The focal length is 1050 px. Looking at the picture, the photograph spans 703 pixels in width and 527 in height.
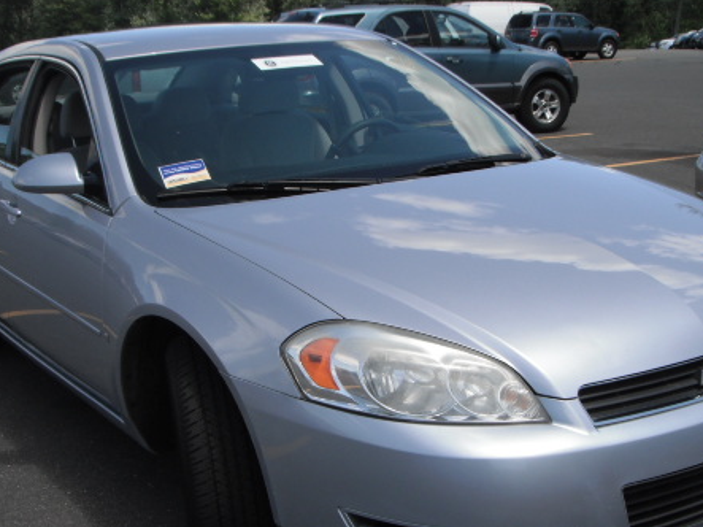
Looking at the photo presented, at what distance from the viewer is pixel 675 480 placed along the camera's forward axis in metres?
2.48

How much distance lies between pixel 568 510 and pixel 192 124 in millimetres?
1953

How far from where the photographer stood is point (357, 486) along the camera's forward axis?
96.2 inches

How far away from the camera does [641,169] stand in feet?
34.1

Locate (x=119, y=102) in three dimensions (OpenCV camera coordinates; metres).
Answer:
(-0.80, -0.56, 3.67)

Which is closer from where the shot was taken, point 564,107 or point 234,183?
point 234,183

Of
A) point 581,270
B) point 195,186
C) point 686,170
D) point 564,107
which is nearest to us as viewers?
point 581,270

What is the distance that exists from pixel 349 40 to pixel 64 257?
4.97 feet

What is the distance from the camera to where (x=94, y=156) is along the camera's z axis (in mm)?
3631

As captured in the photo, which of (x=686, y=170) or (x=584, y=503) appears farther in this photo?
(x=686, y=170)

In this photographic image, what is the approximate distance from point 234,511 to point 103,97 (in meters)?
1.60

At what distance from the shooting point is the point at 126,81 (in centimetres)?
376

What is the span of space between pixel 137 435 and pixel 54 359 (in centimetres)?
70

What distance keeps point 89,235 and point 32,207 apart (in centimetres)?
58

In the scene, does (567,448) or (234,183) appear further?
(234,183)

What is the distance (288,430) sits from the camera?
2.55 m

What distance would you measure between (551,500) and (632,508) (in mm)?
236

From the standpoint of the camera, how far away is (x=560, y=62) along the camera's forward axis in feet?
47.3

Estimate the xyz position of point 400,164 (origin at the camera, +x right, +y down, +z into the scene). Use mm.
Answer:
(172, -345, 3673)

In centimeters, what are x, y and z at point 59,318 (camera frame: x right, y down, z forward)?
(-103, 19, 372)

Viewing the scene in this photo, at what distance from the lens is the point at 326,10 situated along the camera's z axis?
17048 mm

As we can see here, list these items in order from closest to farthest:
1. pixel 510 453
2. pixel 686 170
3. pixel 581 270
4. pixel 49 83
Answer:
pixel 510 453 → pixel 581 270 → pixel 49 83 → pixel 686 170

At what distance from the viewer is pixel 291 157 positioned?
3.64m
